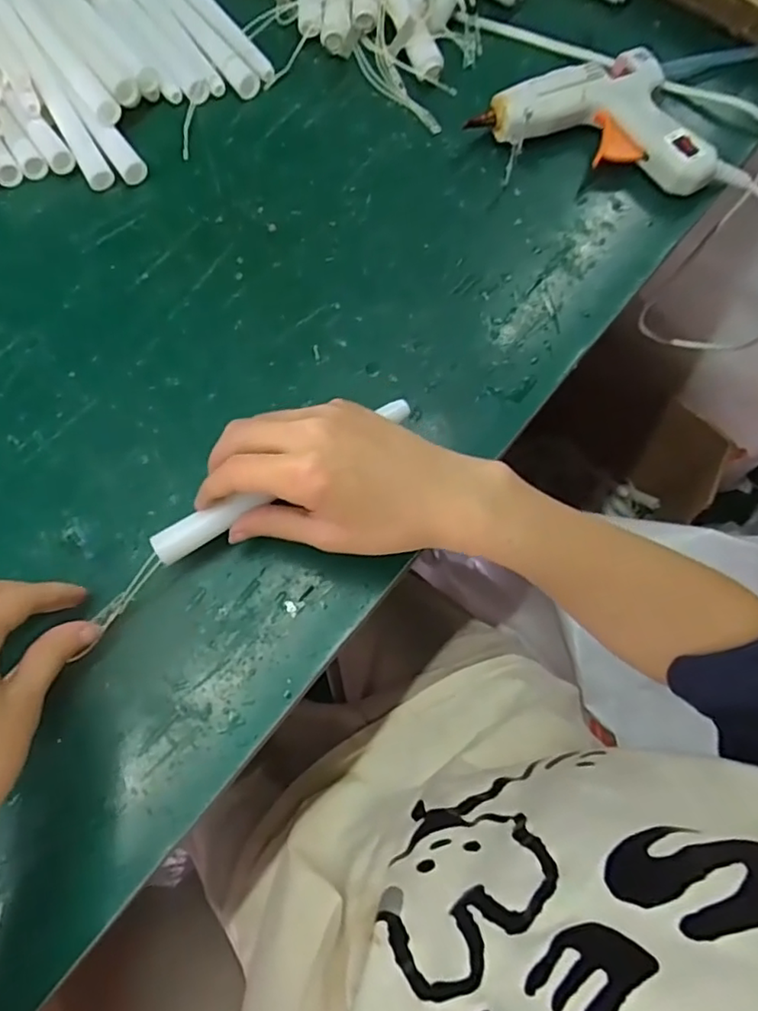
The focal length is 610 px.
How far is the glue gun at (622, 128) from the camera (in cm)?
39.9
